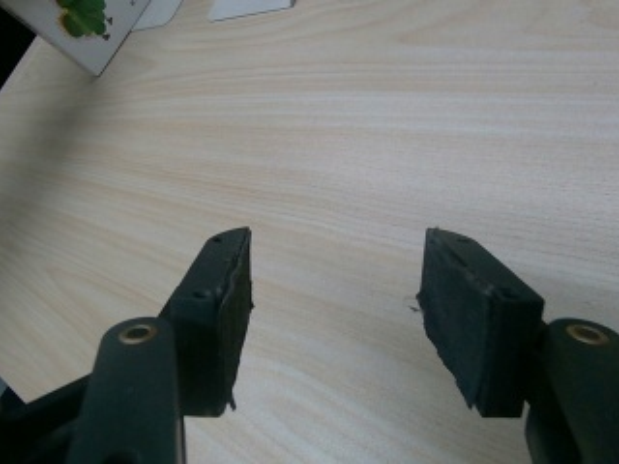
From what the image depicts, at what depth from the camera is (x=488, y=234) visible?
150 mm

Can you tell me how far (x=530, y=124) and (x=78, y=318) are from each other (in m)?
0.246

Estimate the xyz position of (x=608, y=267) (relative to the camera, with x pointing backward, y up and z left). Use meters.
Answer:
(-0.129, -0.011, -0.091)

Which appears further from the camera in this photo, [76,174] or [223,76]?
[76,174]

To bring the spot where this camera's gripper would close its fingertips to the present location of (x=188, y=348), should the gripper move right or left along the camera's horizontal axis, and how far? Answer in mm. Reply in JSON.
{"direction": "left", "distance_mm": 27}

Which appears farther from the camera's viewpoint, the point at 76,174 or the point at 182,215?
the point at 76,174

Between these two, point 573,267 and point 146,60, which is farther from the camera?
point 146,60

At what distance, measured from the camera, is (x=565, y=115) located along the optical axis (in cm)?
15.4

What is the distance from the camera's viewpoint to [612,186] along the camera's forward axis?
13.7 cm

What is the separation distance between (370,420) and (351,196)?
0.090m

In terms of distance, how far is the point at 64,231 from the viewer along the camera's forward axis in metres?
0.283

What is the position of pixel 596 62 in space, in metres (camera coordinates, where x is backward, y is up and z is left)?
(-0.157, 0.063, -0.106)

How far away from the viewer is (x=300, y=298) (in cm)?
17.5

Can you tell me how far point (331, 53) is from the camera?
0.230 metres

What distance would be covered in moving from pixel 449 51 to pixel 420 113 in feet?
0.113

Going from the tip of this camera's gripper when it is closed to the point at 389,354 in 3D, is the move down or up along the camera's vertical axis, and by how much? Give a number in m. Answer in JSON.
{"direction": "down", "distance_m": 0.037}

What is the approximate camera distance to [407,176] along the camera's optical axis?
6.89 inches

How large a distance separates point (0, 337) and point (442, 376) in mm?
275

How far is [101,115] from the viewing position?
329 mm

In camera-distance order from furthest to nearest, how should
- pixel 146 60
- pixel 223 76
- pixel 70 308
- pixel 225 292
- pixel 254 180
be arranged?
pixel 146 60 > pixel 223 76 > pixel 70 308 > pixel 254 180 > pixel 225 292

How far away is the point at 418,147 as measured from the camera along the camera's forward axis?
0.584 ft

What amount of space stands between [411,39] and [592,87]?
3.36 inches

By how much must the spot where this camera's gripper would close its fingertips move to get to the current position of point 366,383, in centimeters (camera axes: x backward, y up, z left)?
(-3.5, -4.7, -1.3)

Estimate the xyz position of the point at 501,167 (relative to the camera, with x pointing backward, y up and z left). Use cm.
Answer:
(-15.8, 2.4, -7.2)

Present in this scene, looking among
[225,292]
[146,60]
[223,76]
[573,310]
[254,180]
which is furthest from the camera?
[146,60]

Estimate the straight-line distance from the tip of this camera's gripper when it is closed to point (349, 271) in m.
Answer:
0.058

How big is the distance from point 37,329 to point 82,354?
0.052 m
